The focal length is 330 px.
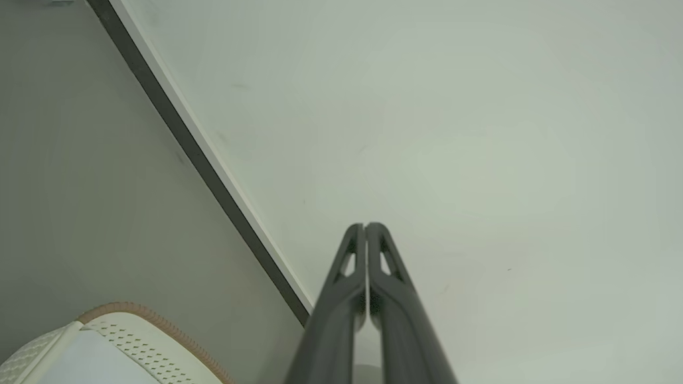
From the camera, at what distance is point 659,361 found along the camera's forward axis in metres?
0.80

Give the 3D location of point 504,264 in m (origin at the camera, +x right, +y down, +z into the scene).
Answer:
(0.388, 0.173, 0.740)

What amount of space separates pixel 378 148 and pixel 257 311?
0.49 meters

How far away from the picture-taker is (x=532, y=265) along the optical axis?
0.73 meters

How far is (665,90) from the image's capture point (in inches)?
20.72

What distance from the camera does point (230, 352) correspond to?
67.2 cm

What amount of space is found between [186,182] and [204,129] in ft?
0.39

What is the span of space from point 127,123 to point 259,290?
47.0 cm

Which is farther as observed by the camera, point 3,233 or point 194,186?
point 194,186

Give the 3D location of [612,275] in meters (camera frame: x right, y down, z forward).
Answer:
(0.642, 0.197, 0.702)

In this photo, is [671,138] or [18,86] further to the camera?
[671,138]

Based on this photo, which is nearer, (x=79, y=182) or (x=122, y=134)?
(x=79, y=182)

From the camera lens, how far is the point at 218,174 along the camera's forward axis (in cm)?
73.3

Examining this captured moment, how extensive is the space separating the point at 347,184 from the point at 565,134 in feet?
1.45

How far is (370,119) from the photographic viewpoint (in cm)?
63.9

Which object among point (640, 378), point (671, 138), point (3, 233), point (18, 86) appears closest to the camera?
point (3, 233)

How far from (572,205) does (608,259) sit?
18.1 cm

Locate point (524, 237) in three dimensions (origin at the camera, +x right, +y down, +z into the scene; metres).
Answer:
(0.414, 0.102, 0.699)

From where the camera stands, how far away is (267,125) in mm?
680

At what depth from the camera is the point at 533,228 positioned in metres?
0.69

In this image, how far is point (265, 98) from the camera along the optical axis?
2.142 ft

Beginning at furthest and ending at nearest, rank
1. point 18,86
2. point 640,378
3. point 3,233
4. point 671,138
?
point 640,378 > point 671,138 > point 18,86 > point 3,233

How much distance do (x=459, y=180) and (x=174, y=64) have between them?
61.5 centimetres
